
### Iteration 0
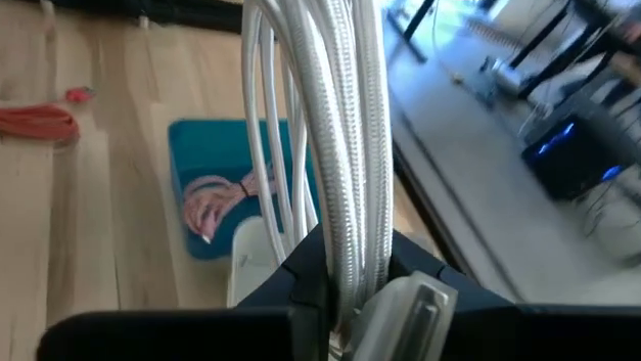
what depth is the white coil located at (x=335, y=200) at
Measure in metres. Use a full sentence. The white coil located at (x=335, y=200) has a depth from the camera of 0.07 m.

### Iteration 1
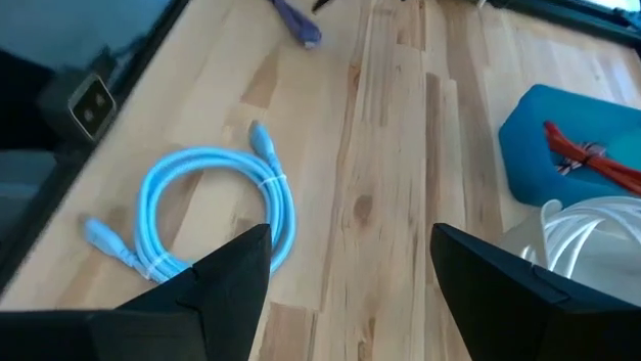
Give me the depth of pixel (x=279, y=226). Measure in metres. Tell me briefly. Pixel (x=279, y=226) appears at a camera distance of 0.28 m.
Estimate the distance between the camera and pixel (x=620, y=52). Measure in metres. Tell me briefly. From the lens, pixel (x=620, y=52) is about 0.57 m away.
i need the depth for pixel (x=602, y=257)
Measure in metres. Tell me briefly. The camera's distance to pixel (x=602, y=257) comes out to 0.30 m.
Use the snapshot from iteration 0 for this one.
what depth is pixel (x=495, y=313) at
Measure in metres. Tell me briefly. Pixel (x=495, y=313) is at a depth of 0.04 m.
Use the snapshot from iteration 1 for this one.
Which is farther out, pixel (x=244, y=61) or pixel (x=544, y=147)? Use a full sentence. Out of pixel (x=244, y=61) and pixel (x=544, y=147), the one further from the camera is pixel (x=244, y=61).

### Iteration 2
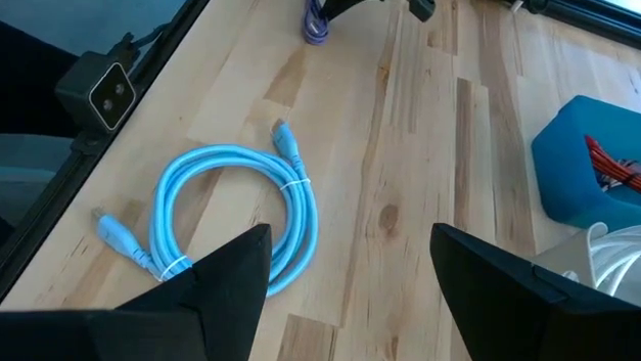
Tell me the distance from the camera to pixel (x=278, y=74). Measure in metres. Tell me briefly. The picture puts pixel (x=278, y=74) at a depth of 0.35 m.

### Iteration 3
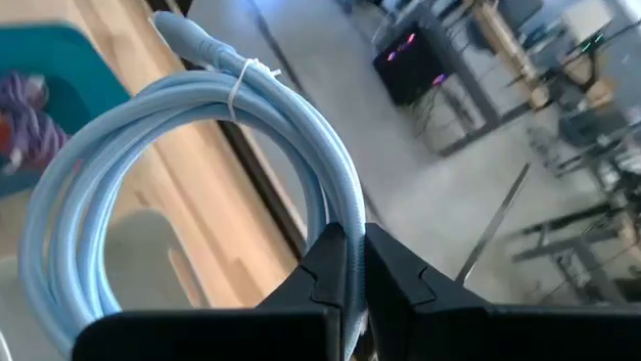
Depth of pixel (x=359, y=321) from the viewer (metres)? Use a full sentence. In this image, the depth of pixel (x=359, y=321) is roughly 0.09 m.

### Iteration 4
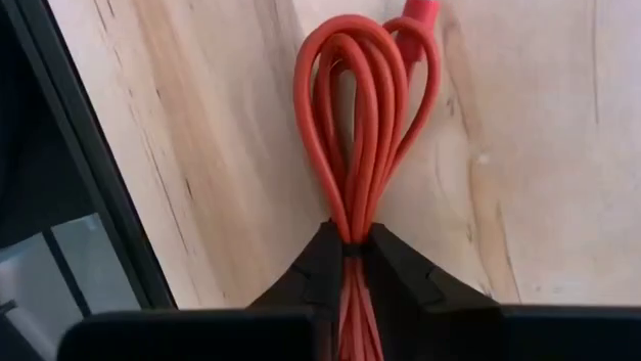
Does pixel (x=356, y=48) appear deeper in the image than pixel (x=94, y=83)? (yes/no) no
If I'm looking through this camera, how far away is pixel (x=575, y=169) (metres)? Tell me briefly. Pixel (x=575, y=169) appears at a camera distance of 0.08 m.

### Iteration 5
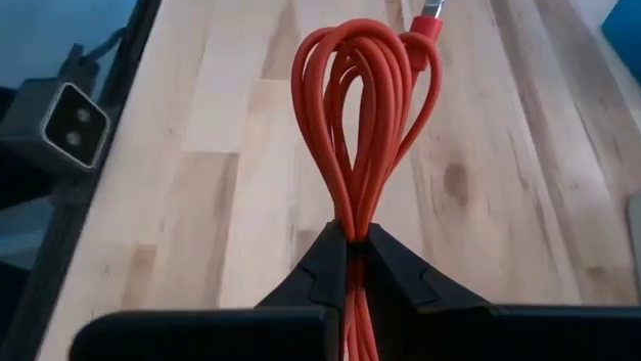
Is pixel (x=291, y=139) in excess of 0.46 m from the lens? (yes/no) no
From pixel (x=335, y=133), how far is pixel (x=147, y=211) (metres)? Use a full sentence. The real-world distance between pixel (x=335, y=133) and pixel (x=147, y=211) is approximately 0.17 m.
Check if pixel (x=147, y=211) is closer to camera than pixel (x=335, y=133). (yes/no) no
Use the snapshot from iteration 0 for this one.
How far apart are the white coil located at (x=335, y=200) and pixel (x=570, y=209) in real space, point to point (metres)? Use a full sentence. The Euclidean distance from the white coil located at (x=335, y=200) to pixel (x=570, y=209) measures 3.04 m.
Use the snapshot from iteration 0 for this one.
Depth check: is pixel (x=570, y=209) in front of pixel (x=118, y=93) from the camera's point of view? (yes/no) no
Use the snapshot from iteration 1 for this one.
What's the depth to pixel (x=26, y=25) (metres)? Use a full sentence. From where the picture was taken, pixel (x=26, y=25) is about 0.39 m away.
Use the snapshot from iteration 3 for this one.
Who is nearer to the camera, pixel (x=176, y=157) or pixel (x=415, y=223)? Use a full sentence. The nearer to the camera, of pixel (x=176, y=157) and pixel (x=415, y=223), is pixel (x=176, y=157).
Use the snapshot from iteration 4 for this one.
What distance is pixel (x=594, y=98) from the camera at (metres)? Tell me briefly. Pixel (x=594, y=98) sits 0.07 m from the camera.
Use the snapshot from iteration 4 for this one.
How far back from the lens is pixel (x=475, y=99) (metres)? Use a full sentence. The estimated depth of pixel (x=475, y=99) from the camera is 0.08 m.
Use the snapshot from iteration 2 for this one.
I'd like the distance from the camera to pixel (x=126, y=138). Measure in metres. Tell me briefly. Pixel (x=126, y=138) lies at roughly 0.28 m from the camera.
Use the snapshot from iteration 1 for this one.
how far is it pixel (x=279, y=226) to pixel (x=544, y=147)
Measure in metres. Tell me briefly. Between pixel (x=279, y=226) and pixel (x=544, y=147), the distance is 0.27 m.
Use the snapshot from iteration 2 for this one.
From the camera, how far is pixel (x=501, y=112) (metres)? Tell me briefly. Looking through the camera, pixel (x=501, y=112) is about 0.40 m away.
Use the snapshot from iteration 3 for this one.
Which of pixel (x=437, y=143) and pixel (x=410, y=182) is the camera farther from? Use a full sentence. Depth comparison of pixel (x=437, y=143) and pixel (x=410, y=182): the farther is pixel (x=437, y=143).
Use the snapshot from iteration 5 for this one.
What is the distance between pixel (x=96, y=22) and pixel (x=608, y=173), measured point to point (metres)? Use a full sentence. Measured point to point, pixel (x=96, y=22) and pixel (x=608, y=173) are 0.43 m apart.
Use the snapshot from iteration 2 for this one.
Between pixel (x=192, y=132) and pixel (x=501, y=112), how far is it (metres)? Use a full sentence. The vector from pixel (x=501, y=112) to pixel (x=192, y=132) has a length of 0.36 m.
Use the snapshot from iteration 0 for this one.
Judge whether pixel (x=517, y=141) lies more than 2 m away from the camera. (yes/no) yes
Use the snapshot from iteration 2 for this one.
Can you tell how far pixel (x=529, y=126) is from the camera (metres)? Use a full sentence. Relative to the camera, pixel (x=529, y=126) sits at a depth of 0.40 m.
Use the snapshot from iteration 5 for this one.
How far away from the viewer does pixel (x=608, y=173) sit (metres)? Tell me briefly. Pixel (x=608, y=173) sits 0.23 m from the camera.
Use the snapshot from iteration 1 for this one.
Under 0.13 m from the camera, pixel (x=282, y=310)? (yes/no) no
